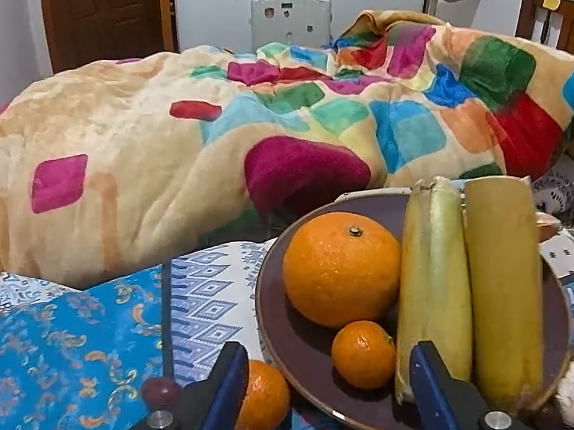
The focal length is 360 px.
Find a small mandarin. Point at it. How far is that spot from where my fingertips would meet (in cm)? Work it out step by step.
Where the fingertips would meet: at (330, 352), depth ≈ 13.1 cm
Small mandarin: at (363, 354), depth ≈ 16.0 cm
Ahead = object depth - fingertip depth = 16.0 - 13.1 = 2.9 cm
Right of the fingertips ≈ 1.5 cm
Down from the fingertips ≈ 0.9 cm
Total distance = sqrt(ahead^2 + right^2 + down^2) = sqrt(2.9^2 + 1.5^2 + 0.9^2) = 3.4 cm
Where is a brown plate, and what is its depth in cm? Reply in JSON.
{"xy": [306, 373], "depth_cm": 17.1}
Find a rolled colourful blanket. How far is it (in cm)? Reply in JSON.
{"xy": [271, 137], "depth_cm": 39.3}
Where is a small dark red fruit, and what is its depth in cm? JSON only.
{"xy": [159, 392], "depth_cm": 16.2}
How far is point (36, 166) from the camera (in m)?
0.379
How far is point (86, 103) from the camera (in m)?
0.485
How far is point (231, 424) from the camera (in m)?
0.091
